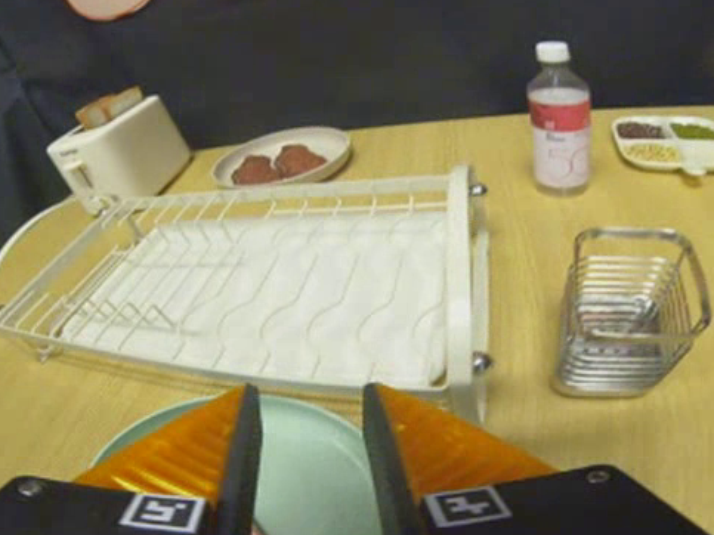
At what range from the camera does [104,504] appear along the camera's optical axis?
0.227 ft

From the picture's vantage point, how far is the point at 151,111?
0.63 metres

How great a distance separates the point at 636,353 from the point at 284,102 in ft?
2.13

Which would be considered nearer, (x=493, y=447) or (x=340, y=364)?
(x=493, y=447)

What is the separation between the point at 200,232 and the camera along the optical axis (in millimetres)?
531

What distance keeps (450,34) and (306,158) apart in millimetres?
283

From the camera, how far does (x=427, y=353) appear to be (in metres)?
0.33

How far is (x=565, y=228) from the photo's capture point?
41.3cm

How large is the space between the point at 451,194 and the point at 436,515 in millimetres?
214

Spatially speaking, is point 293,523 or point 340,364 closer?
point 293,523

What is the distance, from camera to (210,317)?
40.7 cm

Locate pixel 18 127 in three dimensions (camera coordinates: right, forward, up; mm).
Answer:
(-693, 784, 323)

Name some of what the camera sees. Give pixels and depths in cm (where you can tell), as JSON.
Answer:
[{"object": "pale green plate", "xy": [306, 489], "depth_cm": 25.9}, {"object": "cream toaster", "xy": [119, 147], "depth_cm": 57.4}, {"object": "metal wire basket", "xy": [629, 312]}, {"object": "white dish rack", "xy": [247, 283], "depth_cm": 43.3}, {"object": "divided snack dish", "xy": [676, 142], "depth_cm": 45.7}, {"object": "plastic bottle", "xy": [559, 120], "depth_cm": 39.1}]

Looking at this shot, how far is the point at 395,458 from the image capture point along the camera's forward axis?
10.3 cm

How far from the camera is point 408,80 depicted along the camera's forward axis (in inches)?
25.33

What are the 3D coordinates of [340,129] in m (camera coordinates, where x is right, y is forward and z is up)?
(-0.021, 0.717, 0.243)

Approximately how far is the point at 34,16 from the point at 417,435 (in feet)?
3.33
